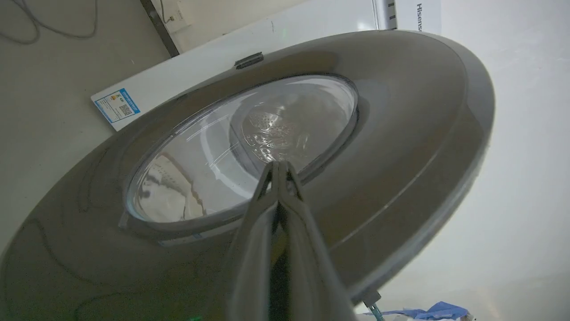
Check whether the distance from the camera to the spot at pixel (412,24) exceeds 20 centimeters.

yep

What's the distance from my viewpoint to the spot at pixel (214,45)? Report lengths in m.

0.492 meters

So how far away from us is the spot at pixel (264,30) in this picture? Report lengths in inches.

18.4 inches

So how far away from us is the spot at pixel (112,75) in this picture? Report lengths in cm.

65.7 centimeters

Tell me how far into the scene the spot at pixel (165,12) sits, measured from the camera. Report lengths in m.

0.913 meters

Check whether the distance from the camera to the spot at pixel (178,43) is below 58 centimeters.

nope

